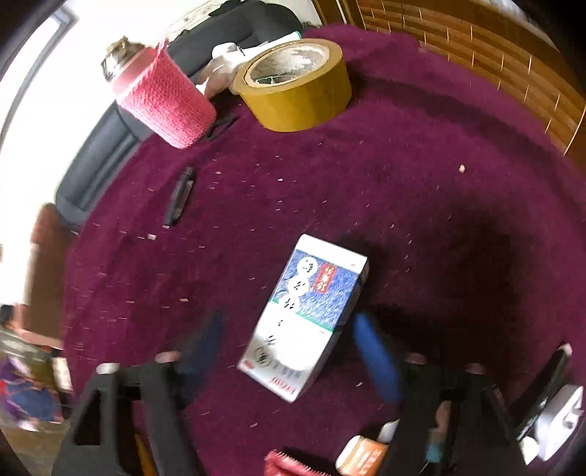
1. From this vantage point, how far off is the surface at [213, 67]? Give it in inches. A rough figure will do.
8 in.
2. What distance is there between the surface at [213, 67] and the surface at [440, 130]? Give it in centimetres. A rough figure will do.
27 cm.
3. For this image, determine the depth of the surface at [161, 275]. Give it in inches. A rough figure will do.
8 in.
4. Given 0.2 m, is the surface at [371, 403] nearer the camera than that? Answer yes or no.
Yes.
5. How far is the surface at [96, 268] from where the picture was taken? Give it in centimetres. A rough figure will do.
28 cm.
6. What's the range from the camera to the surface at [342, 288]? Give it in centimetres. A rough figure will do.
10 cm.
